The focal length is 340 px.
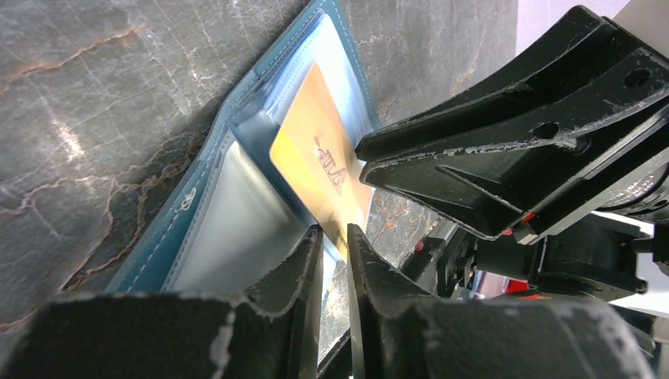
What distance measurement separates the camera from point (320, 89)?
140mm

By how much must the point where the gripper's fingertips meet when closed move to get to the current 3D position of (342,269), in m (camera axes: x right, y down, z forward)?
(0.004, 0.027, 0.049)

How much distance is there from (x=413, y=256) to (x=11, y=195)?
0.287m

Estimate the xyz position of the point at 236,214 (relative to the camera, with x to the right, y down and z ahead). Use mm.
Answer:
(-36, 8, 118)

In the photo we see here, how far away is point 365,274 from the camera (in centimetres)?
9.0

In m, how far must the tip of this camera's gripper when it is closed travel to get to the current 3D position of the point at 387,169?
0.039

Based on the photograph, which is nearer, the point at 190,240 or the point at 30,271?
the point at 30,271

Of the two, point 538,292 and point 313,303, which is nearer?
point 313,303

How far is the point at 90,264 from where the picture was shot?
93 millimetres

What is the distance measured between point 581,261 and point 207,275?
33.2 centimetres

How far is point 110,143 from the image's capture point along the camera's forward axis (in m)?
0.093

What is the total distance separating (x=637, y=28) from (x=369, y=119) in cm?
12.3

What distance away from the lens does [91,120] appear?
89mm

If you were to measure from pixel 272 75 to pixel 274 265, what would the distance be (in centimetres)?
7.3

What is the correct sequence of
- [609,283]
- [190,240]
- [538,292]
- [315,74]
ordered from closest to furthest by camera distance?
[190,240], [315,74], [609,283], [538,292]

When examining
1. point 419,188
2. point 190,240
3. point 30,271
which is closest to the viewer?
point 30,271

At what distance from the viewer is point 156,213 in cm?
10.6

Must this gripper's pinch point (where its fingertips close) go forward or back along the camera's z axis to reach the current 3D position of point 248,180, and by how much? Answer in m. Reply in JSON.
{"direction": "back", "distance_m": 0.028}

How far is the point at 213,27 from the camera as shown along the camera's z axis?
11.4 centimetres

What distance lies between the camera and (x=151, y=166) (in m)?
0.103

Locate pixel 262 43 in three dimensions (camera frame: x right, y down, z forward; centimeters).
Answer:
(-3.0, -5.7, 13.1)

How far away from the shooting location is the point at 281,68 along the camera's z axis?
122mm

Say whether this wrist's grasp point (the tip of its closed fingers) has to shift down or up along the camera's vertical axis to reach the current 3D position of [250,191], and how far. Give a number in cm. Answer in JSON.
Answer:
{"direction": "up", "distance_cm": 1.8}

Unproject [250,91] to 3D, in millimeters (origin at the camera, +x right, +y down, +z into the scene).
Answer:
(-31, -35, 118)

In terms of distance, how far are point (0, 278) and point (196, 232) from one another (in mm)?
44

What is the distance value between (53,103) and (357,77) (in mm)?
123
